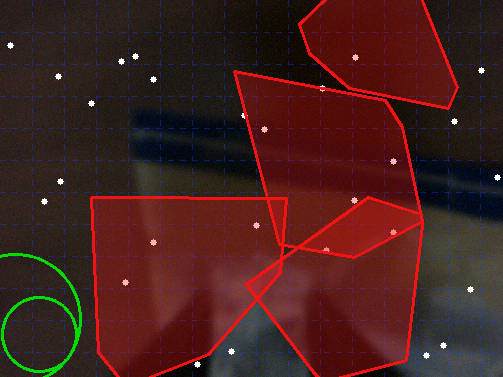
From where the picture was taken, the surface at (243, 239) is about 9.7 centimetres away.
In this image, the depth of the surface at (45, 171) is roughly 9.8 centimetres.
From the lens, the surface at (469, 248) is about 8.9 centimetres away.
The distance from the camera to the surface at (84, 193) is 9.9 centimetres.
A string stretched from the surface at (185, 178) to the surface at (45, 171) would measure 4.1 centimetres.
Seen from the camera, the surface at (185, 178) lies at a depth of 9.4 centimetres.
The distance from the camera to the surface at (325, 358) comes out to 7.5 centimetres.
